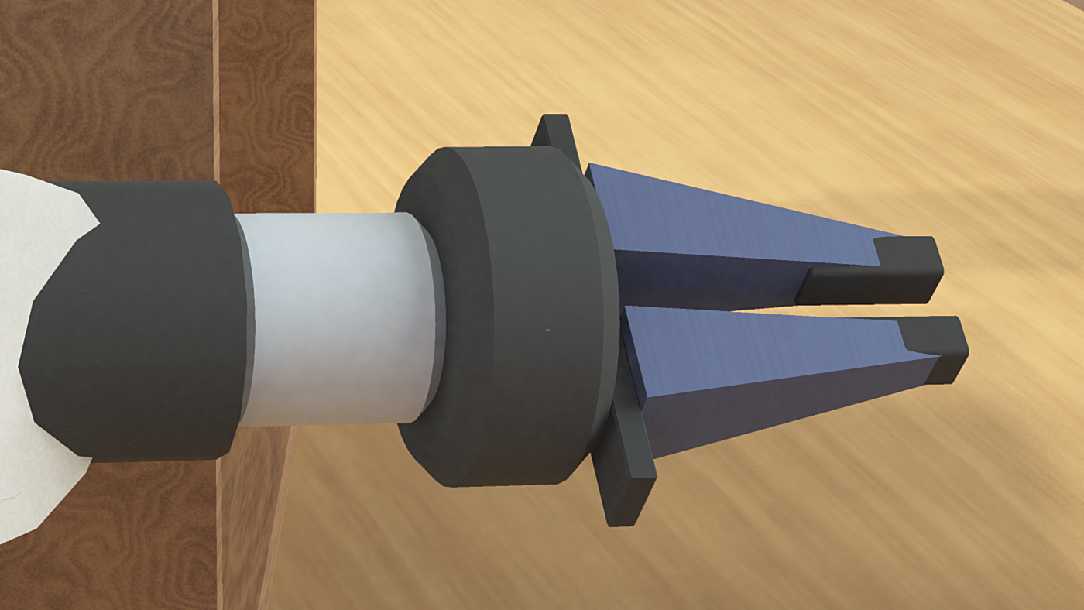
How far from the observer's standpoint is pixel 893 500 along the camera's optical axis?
1064 millimetres

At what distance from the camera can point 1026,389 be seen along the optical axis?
1162mm

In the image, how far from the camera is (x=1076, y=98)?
1.523 meters

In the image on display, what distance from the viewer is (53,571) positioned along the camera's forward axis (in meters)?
0.790

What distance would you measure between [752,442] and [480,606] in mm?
157

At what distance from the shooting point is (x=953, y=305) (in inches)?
49.05

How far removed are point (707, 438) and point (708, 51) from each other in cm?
87.2

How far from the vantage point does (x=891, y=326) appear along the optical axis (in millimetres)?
740

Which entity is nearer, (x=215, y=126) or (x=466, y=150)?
(x=466, y=150)

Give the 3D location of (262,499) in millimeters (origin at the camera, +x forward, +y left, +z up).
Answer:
(1013, 77, -54)

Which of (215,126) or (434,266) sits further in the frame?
(215,126)

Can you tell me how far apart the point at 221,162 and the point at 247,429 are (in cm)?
12.9

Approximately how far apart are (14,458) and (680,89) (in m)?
0.872

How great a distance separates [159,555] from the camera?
31.05 inches

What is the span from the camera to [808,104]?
150.4cm

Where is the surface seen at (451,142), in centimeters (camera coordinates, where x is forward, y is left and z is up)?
(143.7, 3.6, 6.4)

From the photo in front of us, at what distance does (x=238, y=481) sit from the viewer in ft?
3.367

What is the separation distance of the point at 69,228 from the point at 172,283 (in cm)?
2.2

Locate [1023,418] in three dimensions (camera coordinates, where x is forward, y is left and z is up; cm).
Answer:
(113.6, -15.0, -3.5)
